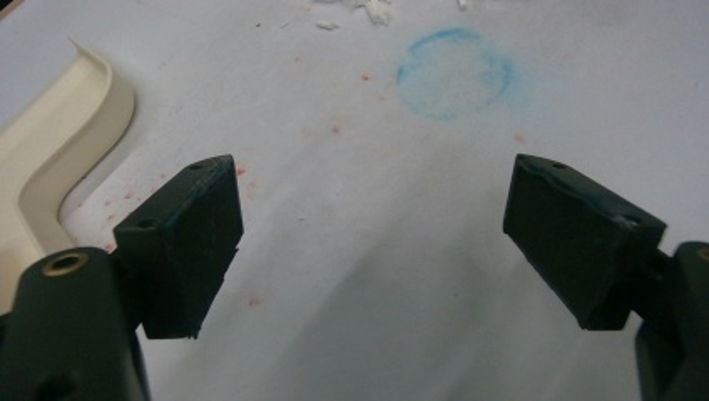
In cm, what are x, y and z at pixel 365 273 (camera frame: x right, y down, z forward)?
(0.4, 2.4, 12.2)

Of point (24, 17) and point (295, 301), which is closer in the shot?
point (295, 301)

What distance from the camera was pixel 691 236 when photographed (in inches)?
3.98

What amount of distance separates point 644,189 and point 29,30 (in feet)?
1.356

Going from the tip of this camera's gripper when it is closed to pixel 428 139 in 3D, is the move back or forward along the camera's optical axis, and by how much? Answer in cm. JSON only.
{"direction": "forward", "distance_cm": 3.1}

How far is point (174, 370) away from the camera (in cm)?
12.5

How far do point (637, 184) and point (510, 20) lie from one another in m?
0.086

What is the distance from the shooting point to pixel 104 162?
187 mm

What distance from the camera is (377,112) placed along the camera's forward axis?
15.2 centimetres

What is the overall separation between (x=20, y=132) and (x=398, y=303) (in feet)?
0.827

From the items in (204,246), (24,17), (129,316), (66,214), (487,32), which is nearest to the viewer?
(129,316)

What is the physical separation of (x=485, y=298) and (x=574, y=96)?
81 mm

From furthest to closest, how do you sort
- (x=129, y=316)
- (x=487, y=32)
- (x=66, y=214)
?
(x=66, y=214) > (x=487, y=32) > (x=129, y=316)

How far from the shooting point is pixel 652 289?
67 mm

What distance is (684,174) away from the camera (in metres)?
0.108

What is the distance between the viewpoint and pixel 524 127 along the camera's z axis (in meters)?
0.130

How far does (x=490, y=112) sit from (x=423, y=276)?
0.221ft

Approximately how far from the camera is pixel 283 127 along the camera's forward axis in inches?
6.40

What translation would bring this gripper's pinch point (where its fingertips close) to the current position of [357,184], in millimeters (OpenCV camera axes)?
(-4, -2, 31)

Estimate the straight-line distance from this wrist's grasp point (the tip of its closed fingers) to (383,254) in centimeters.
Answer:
2.8

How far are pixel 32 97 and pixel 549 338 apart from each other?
0.320m

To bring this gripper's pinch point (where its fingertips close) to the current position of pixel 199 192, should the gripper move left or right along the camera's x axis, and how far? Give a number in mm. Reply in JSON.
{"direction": "left", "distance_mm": 40}

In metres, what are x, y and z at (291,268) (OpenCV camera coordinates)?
(-0.023, 0.024, 0.131)

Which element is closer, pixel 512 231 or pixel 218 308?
pixel 512 231

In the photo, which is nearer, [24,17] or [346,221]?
[346,221]

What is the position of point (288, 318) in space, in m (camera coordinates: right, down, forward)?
(-0.022, 0.040, 0.123)

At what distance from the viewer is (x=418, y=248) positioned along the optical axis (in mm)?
121
